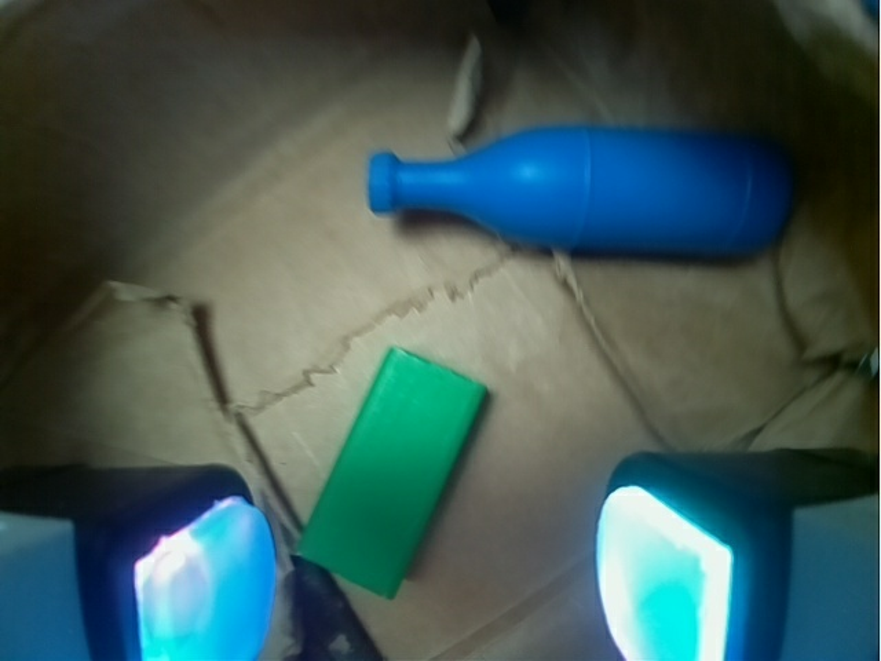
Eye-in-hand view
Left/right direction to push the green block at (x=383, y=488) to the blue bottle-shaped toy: right.
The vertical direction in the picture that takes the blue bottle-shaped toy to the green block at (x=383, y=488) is down.
